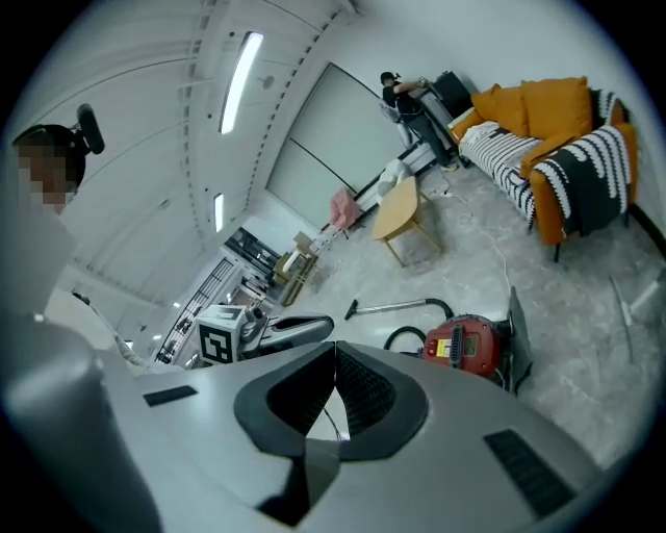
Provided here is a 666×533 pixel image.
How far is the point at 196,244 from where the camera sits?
3010mm

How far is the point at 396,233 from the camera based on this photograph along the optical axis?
1220 mm

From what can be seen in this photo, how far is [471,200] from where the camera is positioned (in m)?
1.13

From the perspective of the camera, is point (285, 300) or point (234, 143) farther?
point (285, 300)

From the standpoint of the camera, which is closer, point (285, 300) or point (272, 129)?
point (272, 129)

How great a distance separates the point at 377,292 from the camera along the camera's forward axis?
161.8 centimetres

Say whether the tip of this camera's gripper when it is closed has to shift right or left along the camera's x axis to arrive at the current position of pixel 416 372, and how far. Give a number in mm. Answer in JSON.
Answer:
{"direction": "right", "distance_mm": 49}

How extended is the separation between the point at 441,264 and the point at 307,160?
136.94 inches

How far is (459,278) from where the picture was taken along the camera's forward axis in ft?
3.02

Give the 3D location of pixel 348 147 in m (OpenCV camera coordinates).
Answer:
(0.309, -2.405, 2.665)

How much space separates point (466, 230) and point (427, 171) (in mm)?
1927

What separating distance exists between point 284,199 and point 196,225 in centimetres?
244.6

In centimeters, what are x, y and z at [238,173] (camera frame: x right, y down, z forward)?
(-204.8, -207.7, 283.2)

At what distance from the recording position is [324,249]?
15.225 ft

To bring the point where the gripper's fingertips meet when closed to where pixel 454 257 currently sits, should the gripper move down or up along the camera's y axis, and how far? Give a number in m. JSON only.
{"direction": "up", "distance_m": 0.135}

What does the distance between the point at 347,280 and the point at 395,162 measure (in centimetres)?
210.9

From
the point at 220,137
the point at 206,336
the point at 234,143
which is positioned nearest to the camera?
the point at 206,336

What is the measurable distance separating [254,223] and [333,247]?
128.35 inches

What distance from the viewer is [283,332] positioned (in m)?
0.21

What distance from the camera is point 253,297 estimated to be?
6.45 m

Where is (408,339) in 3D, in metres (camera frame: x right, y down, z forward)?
(0.532, 0.503, 0.983)

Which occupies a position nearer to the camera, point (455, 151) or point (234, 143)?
point (455, 151)

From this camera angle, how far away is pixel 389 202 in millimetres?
1585

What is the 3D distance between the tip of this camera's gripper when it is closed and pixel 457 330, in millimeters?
511

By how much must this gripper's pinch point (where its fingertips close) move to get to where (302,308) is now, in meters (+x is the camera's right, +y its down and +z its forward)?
(-0.633, 0.805, 3.127)

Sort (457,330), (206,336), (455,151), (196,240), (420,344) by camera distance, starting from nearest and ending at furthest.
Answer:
(206,336), (457,330), (420,344), (455,151), (196,240)

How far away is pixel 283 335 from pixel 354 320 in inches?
60.75
